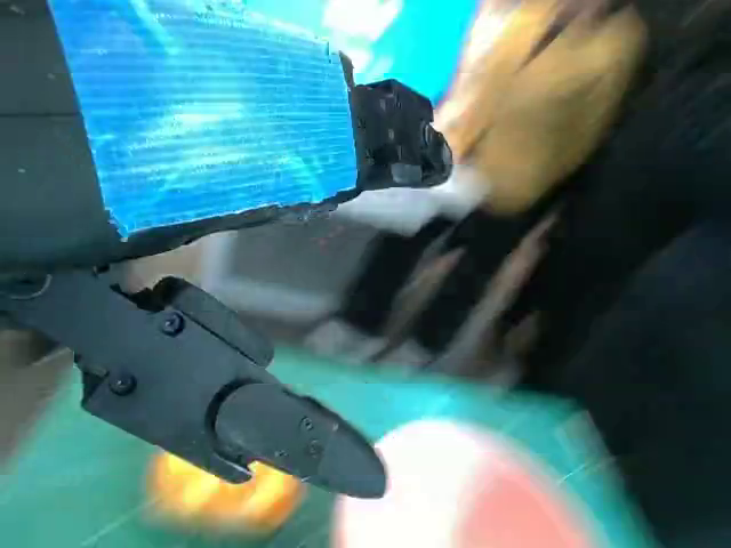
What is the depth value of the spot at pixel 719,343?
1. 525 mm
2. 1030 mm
1. 525 mm

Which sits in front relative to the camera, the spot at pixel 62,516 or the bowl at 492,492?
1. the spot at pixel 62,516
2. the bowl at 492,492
1. the spot at pixel 62,516

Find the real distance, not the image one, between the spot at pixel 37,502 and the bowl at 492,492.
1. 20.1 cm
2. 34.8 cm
2. 34.8 cm

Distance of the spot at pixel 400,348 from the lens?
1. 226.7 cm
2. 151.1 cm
2. 151.1 cm

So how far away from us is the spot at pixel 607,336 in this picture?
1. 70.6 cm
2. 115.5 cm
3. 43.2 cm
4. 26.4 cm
1. 70.6 cm

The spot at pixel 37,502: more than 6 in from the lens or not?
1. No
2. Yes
2. Yes

